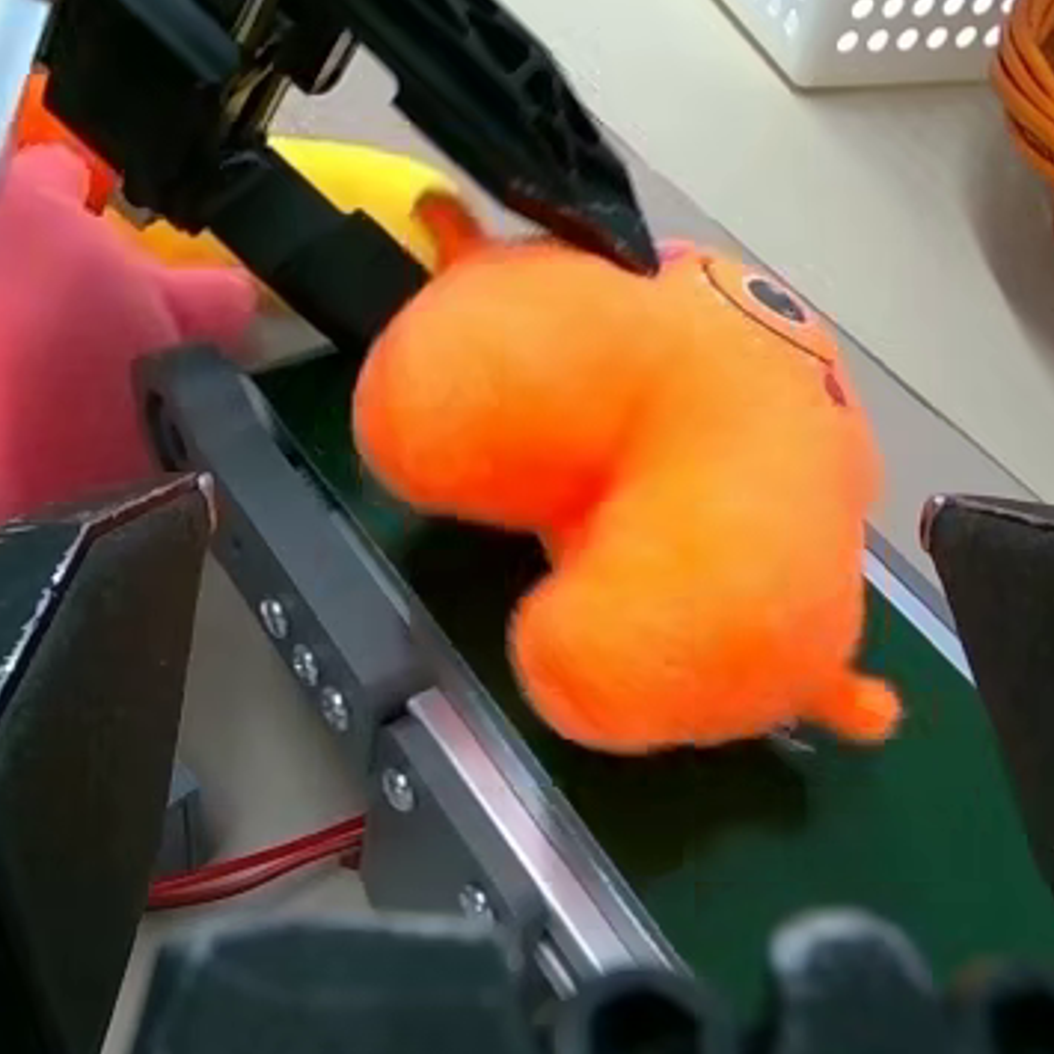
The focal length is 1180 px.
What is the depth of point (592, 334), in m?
0.190
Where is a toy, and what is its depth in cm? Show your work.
Position in the image: (666, 426)
Opposite edges: (615, 268), (634, 748)
Size in the image = √((634 − 615)² + (748 − 268)²) = 480 px
Actual size ≈ 7.9 cm
Distance = focal length × actual size / size in the image = 1180 × 7.9 / 480 = 19.4 cm
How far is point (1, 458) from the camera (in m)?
0.247
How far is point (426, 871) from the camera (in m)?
0.200
